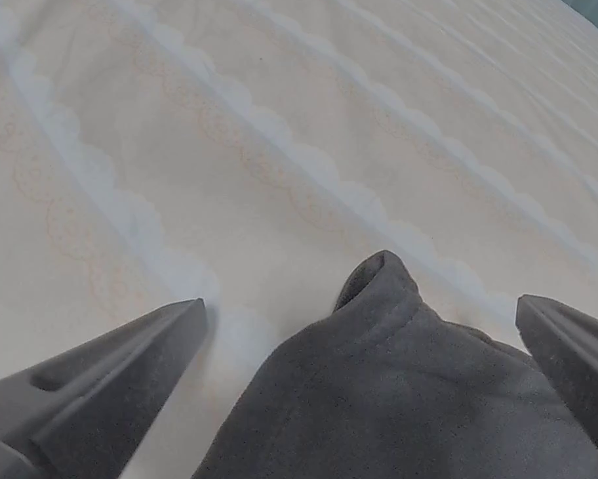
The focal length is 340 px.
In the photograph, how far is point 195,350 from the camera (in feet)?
0.353

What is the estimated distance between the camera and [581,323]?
0.065m

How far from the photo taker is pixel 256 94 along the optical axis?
163 mm

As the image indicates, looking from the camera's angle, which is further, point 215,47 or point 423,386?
point 215,47

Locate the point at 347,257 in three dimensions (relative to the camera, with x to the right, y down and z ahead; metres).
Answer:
(0.019, 0.007, 0.137)

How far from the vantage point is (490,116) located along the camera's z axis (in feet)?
0.677

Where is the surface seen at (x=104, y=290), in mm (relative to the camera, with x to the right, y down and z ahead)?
(-65, 20, 112)

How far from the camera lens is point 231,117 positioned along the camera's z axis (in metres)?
0.153

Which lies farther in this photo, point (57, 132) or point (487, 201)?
point (487, 201)

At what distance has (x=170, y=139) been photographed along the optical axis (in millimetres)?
141

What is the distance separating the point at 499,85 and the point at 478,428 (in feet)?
0.827

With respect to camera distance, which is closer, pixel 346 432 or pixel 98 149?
pixel 346 432

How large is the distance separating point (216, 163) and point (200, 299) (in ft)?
0.189

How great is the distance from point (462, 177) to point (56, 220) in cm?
18.9

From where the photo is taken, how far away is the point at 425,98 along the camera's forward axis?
7.70 inches

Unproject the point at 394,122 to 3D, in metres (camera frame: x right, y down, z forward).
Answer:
(0.053, -0.065, 0.178)

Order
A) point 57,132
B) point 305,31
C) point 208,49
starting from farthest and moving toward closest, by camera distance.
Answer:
point 305,31 > point 208,49 > point 57,132

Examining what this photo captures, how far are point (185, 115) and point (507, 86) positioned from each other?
259 mm

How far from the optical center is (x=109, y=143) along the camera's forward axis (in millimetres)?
133

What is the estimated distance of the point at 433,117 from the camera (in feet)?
0.619

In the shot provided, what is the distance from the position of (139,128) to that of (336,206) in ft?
0.302

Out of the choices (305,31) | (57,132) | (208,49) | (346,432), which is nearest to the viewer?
(346,432)

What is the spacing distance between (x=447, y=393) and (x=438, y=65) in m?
0.219
